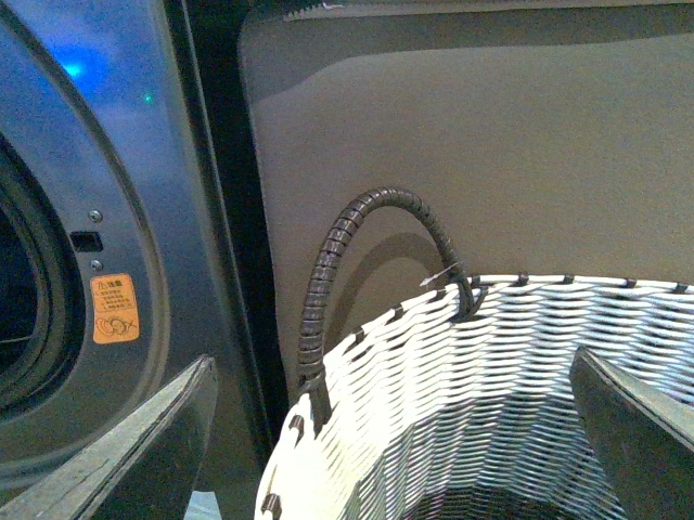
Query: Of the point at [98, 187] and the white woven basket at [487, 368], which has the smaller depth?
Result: point at [98, 187]
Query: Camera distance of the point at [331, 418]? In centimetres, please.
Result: 23.2
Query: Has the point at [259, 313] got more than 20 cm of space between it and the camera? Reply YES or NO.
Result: YES
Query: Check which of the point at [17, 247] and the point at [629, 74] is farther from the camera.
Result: point at [17, 247]
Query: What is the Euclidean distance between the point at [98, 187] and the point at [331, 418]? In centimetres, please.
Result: 20.3
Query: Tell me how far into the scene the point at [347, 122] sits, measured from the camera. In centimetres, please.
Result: 26.8
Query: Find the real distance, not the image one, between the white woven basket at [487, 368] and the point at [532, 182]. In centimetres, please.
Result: 14.7
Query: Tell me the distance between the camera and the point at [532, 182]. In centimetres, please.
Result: 28.1
